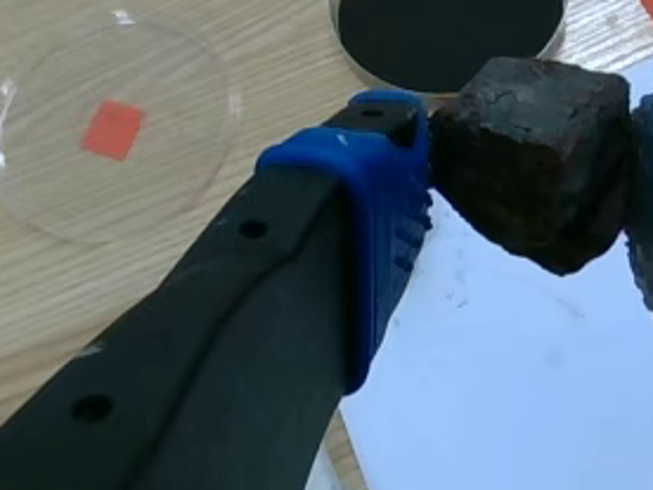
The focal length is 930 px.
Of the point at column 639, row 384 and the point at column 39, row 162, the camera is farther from the point at column 39, row 162.
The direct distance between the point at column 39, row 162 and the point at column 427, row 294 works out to 151 mm.
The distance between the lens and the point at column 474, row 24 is 330 mm.
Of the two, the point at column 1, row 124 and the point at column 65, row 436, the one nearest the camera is the point at column 65, row 436.
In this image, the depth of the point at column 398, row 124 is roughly 131 mm.
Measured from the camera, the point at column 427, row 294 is 301 mm away.
